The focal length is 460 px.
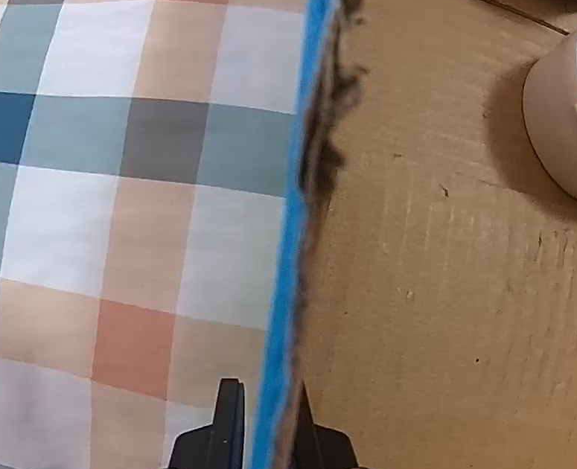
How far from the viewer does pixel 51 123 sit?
0.161 meters

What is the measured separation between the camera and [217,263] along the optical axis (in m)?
0.158

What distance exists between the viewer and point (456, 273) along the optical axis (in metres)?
0.153

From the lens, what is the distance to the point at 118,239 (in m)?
0.158

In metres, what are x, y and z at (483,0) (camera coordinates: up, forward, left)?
(0.103, 0.169, -0.087)

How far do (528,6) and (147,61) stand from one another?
16.7 centimetres

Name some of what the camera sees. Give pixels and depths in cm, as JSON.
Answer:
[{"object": "cardboard box", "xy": [476, 301], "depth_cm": 15.2}, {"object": "checked cushion", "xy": [45, 136], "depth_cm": 16.1}]

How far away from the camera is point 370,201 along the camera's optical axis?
0.508 ft

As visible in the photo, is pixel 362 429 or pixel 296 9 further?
pixel 296 9

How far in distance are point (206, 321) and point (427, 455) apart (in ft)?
0.309

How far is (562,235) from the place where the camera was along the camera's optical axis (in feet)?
0.514

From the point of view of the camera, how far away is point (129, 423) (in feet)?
0.499

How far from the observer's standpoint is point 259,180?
0.161 metres

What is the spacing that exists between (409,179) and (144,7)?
126 mm

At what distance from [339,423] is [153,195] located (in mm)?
104

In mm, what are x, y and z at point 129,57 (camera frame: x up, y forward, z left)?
(71, 165, 62)
